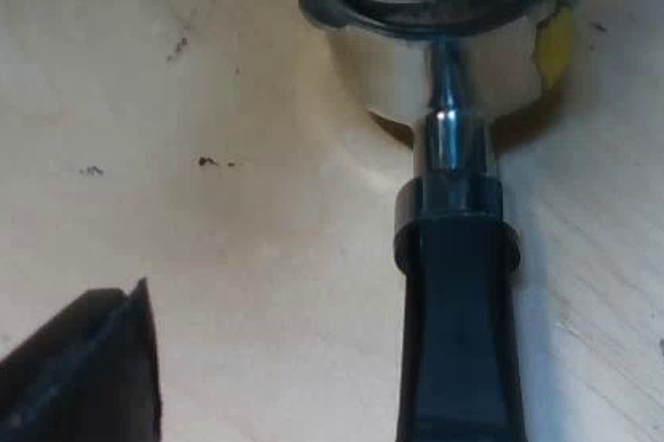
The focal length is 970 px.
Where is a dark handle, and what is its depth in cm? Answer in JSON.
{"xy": [460, 422], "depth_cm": 16.9}
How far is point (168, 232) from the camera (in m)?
0.223
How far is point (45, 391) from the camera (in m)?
0.081
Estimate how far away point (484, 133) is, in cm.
21.1
